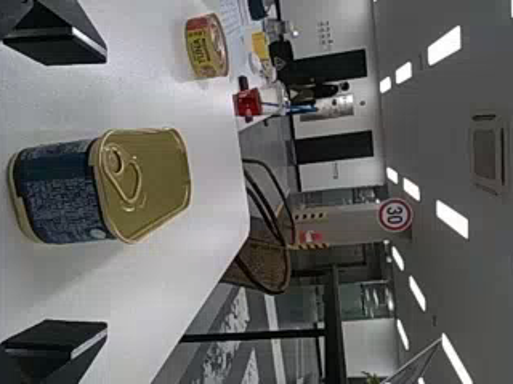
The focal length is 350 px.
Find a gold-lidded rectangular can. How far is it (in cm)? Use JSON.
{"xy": [143, 188], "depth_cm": 19.3}
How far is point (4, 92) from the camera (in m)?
0.164
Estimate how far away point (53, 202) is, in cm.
15.8
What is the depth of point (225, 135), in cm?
54.4
